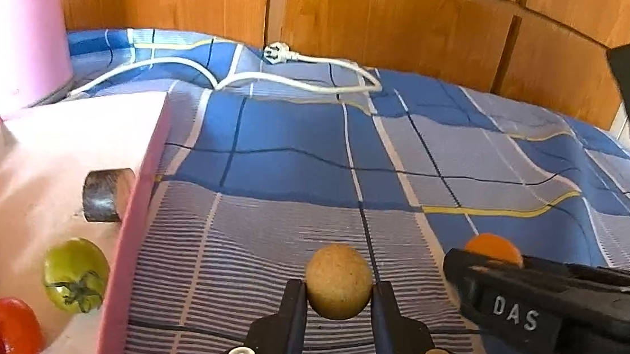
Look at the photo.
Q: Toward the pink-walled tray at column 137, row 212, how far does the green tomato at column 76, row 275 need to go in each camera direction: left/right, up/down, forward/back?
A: right: 0.4 centimeters; up: 2.4 centimeters; forward: 4.7 centimeters
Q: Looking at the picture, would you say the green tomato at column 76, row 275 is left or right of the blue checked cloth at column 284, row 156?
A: left
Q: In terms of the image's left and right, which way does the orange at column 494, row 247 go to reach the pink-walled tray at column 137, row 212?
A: left
